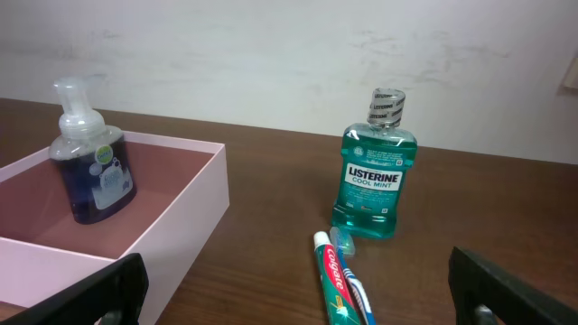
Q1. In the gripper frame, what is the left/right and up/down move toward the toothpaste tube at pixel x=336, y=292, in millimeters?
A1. right: 45 mm / down: 149 mm

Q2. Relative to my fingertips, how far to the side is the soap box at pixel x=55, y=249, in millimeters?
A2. left: 162 mm

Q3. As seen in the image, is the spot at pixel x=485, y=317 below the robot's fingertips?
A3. yep

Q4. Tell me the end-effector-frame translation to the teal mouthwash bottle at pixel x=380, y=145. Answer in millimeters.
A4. right: 94 mm / down: 38 mm / forward: 206 mm

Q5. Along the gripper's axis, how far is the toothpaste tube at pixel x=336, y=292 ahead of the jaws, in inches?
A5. 4.8 in

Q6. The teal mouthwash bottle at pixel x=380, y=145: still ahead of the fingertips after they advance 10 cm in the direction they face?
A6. yep

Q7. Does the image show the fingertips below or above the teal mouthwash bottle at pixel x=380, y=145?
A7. below

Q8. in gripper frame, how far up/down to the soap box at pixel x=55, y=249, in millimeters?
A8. down: 70 mm

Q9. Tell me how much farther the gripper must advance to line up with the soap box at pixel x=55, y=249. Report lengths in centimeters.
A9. 8.6 cm

